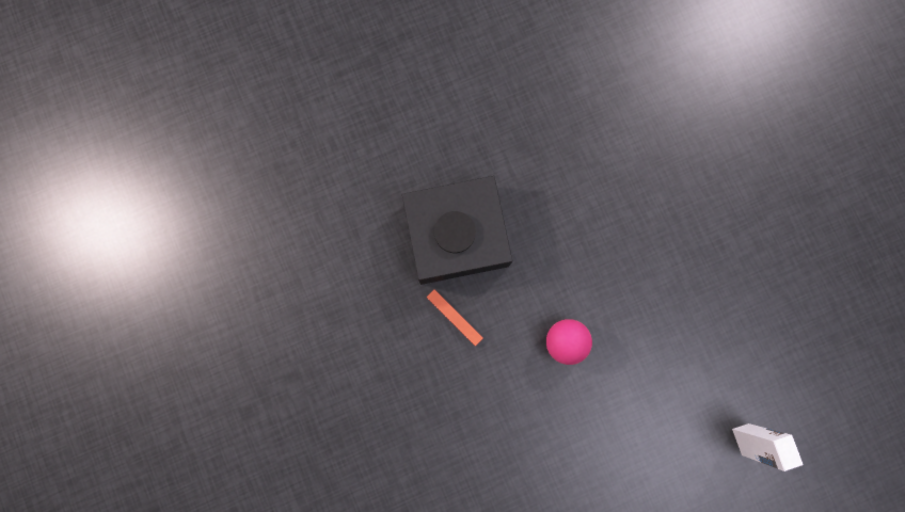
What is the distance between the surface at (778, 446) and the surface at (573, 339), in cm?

18 cm

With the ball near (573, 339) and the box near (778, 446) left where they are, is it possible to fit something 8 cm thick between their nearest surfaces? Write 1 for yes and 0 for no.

1

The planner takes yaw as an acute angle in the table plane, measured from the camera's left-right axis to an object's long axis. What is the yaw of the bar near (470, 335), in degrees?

45 deg

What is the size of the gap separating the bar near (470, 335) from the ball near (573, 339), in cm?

6 cm

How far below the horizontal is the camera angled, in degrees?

83 deg

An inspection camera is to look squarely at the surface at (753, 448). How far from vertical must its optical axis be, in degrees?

90 deg

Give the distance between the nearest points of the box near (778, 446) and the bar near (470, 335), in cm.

24 cm

